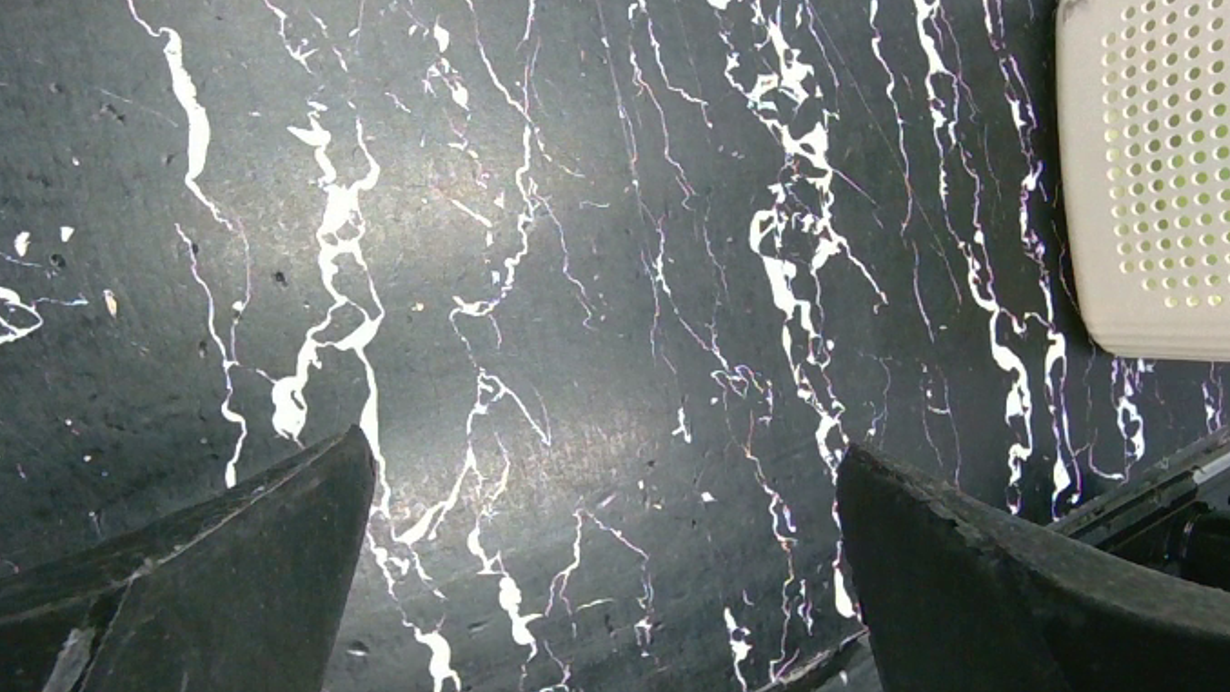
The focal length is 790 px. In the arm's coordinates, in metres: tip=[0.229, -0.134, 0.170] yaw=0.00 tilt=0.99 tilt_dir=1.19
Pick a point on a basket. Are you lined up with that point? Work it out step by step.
Basket: at (1227, 22)
Spot straight below the gripper: (399, 405)
Error right in the image ≈ 0.363 m
Error up in the image ≈ 0.177 m
Image right, in the arm's axes = (cos(yaw), sin(yaw)) = (cos(0.00), sin(0.00)) = (1.000, 0.000)
Image up, in the arm's axes = (-sin(yaw), cos(yaw)) = (0.000, 1.000)
Move = error right × image right + error up × image up = 0.363 × (1.000, 0.000) + 0.177 × (0.000, 1.000) = (0.363, 0.177) m
Target = tip + move = (0.229, -0.134) + (0.363, 0.177) = (0.592, 0.043) m
Distance to move = √(0.363² + 0.177²) = 0.404 m
Lined up (within 0.02 m)? 0.404 ≥ 0.02, so no
